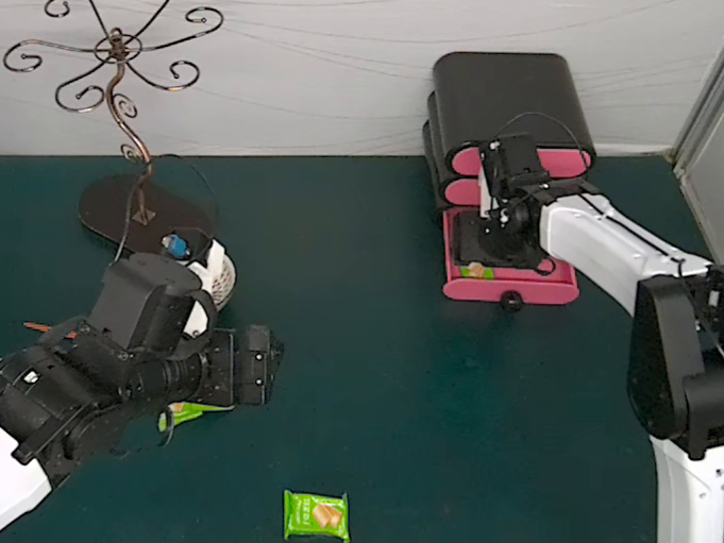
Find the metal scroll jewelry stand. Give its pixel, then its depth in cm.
(116, 210), 114.5 cm
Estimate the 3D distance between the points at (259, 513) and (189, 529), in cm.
8.0
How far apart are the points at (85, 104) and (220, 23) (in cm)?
19.7
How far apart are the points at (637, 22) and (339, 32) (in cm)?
41.9
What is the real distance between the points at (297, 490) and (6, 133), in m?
0.725
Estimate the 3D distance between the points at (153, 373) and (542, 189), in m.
0.444
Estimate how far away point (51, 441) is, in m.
0.480
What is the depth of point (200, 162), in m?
1.220
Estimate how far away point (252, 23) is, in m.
1.091
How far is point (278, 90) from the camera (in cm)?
118.2
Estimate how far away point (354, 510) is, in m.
0.880
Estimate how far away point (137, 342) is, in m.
0.547
